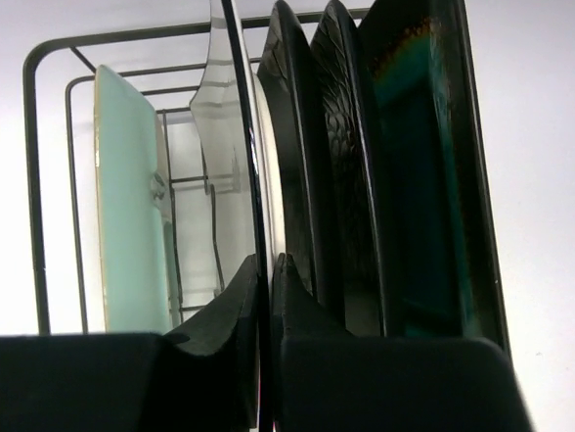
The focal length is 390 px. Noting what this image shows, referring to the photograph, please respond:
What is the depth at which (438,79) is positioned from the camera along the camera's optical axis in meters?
0.154

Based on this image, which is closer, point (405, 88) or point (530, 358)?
point (405, 88)

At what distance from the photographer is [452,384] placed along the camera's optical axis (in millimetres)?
31

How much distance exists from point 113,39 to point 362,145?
19.6 centimetres

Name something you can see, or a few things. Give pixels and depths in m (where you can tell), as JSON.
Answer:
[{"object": "black plate", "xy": [297, 122], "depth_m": 0.155}, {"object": "white plate", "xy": [232, 113]}, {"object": "teal plate", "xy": [424, 152], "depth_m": 0.178}, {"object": "mint plate", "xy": [126, 192], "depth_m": 0.209}, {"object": "rack", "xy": [34, 171]}]

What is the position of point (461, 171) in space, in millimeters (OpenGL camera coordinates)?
(65, 17, -145)

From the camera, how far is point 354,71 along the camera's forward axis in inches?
5.73

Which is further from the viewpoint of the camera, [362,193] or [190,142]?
[190,142]

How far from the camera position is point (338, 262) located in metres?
0.158

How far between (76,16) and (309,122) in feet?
1.058

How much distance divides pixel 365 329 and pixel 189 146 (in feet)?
0.823

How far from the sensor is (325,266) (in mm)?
152

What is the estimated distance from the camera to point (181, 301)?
0.334 m

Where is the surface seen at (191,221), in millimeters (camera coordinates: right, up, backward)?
(-85, -5, -342)

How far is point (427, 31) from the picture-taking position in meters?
0.155

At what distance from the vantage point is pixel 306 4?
14.24 inches

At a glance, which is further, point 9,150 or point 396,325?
point 9,150

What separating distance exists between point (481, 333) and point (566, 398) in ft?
0.953
